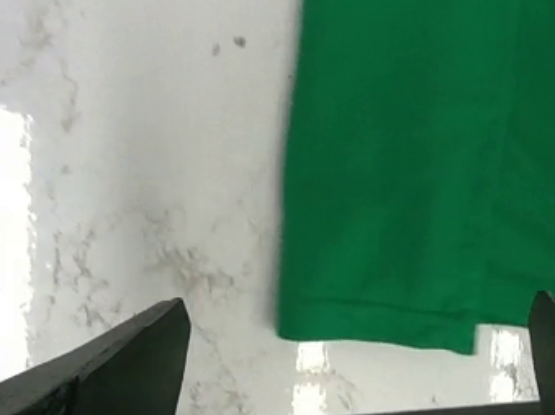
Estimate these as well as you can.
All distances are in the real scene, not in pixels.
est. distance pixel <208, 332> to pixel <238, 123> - 0.100 meters
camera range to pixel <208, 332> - 0.310 meters
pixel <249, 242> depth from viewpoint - 0.310 meters
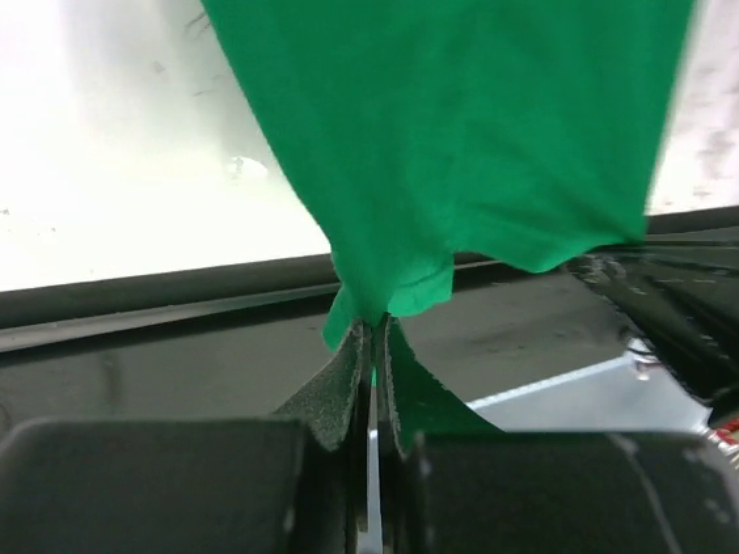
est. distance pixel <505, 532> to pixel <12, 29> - 0.168 meters
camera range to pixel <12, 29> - 0.135 meters
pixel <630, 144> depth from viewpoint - 0.197 meters
